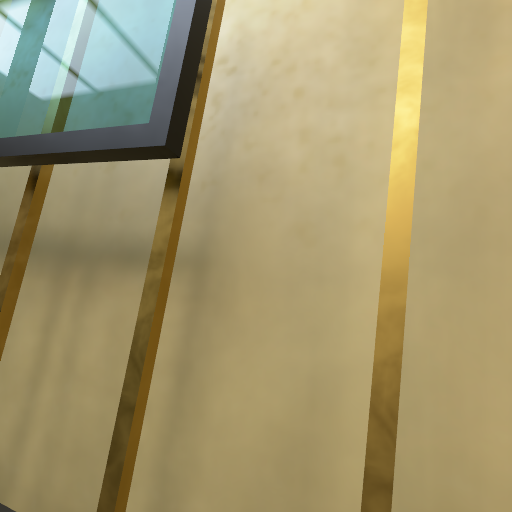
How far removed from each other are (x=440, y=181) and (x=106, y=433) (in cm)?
74.8

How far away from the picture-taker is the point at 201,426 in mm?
612

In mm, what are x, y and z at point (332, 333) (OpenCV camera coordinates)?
(123, 124, 566)

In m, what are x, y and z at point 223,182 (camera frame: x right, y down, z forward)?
(-0.065, -0.148, 0.712)

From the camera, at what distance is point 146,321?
1.757ft

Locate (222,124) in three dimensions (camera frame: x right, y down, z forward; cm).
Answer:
(-7.1, -27.7, 74.6)

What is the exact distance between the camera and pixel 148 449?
2.099 ft

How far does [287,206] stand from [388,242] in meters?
0.25

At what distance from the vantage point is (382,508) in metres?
0.37

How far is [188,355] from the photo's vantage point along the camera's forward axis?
653mm

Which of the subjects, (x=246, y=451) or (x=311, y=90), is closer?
(x=246, y=451)

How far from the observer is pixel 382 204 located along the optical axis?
22.97 inches

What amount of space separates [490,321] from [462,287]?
57mm

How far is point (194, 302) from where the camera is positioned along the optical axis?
2.210 ft

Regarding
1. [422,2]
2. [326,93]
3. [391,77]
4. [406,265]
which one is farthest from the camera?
[326,93]

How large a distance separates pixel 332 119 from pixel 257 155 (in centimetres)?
15.5

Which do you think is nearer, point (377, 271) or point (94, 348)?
point (377, 271)

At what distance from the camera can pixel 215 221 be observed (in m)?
0.70

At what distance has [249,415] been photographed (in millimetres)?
586

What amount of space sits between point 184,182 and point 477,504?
60.8cm

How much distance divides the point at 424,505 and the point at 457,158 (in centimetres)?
50.2

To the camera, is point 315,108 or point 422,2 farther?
point 315,108

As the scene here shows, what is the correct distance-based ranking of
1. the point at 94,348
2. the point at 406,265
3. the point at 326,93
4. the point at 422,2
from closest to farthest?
the point at 406,265 → the point at 422,2 → the point at 326,93 → the point at 94,348
